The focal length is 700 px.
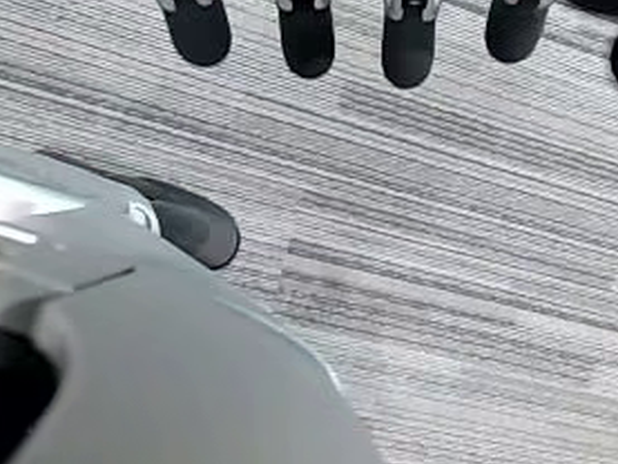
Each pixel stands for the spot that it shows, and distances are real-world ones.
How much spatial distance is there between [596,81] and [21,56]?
507 millimetres

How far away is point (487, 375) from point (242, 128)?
1.078 feet

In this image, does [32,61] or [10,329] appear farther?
[32,61]

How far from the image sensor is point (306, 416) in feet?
0.523

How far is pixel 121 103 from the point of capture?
23.64 inches

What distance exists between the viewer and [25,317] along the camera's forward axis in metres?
0.151

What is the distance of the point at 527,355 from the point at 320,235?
0.239m

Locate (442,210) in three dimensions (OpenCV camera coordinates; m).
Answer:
(0.125, -0.020, 0.643)

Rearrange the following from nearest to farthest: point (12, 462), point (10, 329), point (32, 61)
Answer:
point (12, 462) → point (10, 329) → point (32, 61)

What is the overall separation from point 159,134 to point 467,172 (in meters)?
0.276

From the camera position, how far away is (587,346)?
0.672 m

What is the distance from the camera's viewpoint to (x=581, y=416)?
678mm

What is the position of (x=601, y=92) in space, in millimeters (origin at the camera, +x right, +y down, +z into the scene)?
(285, -136, 650)

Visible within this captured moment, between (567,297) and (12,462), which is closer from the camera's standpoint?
(12,462)

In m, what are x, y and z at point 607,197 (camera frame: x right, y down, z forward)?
(0.296, -0.034, 0.660)

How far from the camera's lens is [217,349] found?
0.528 feet

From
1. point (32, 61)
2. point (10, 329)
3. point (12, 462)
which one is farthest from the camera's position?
point (32, 61)

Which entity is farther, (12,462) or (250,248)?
(250,248)

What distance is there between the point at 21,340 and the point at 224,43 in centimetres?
8.8

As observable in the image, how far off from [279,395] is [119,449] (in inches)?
1.82

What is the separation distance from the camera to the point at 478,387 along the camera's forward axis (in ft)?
2.175

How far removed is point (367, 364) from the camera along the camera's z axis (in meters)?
0.649

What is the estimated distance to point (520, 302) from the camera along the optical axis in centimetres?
66.0
